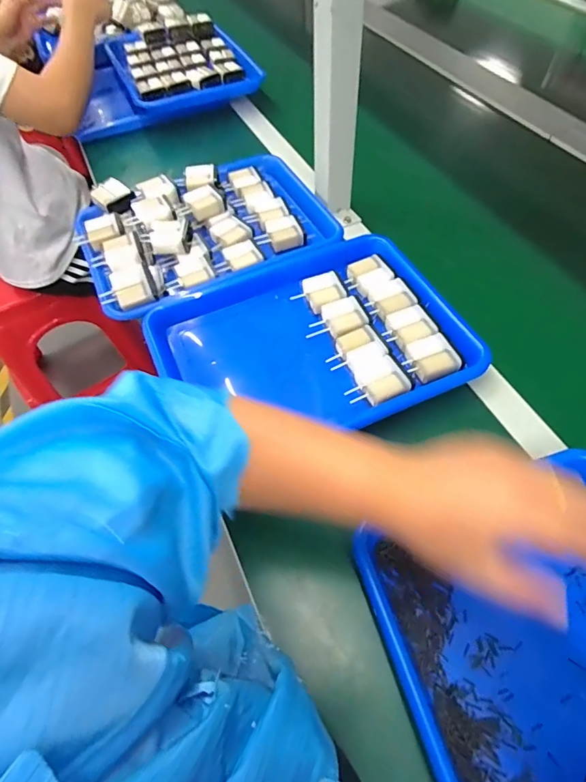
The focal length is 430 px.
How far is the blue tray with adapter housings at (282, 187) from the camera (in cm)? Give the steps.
Endpoints: (92, 279), (320, 200)
True span ≈ 34.0 cm
Span in pixels = √((320 - 92)² + (279 - 200)²) = 241 px
Depth = focal length × true span / span in pixels = 430 × 34.0 / 241 = 60.7 cm
